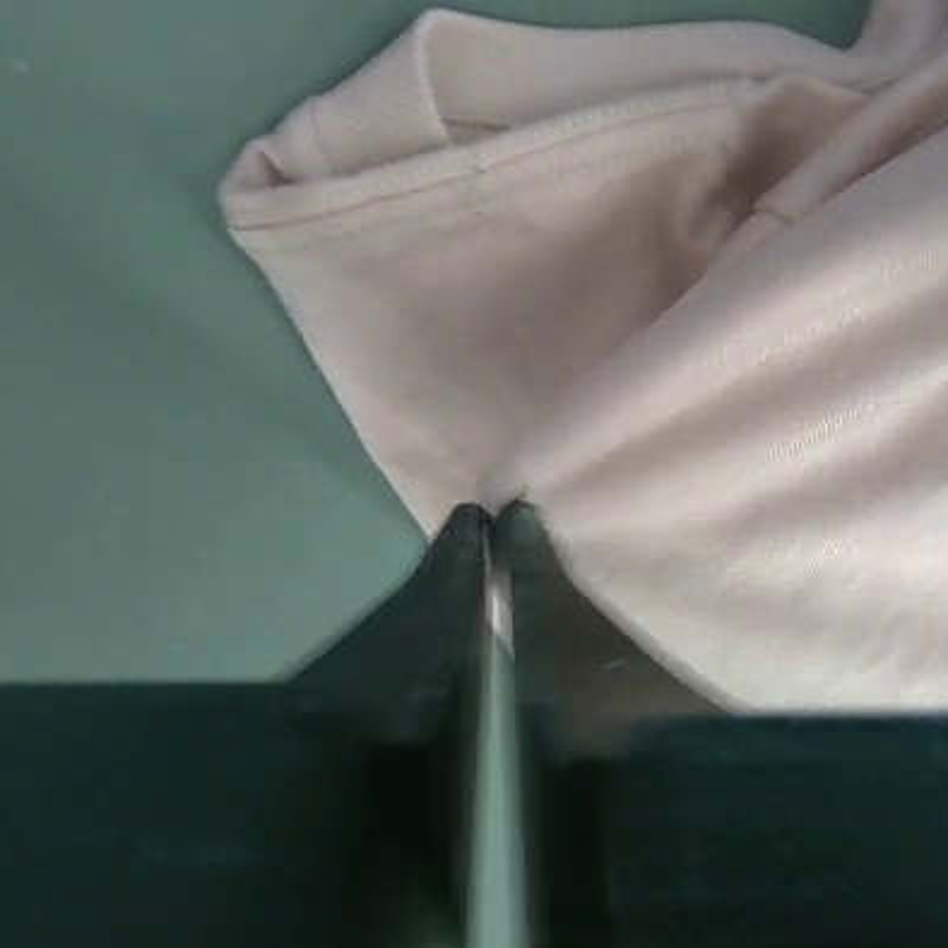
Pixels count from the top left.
### Along the line the hand is pointing, how far ahead of the fingertips does the pink cloth at (742, 294) lie? Use cm.
2.7 centimetres.

### Sideways move to line up with the pink cloth at (742, 294), please. Use cm.
Right: 3.8 centimetres.

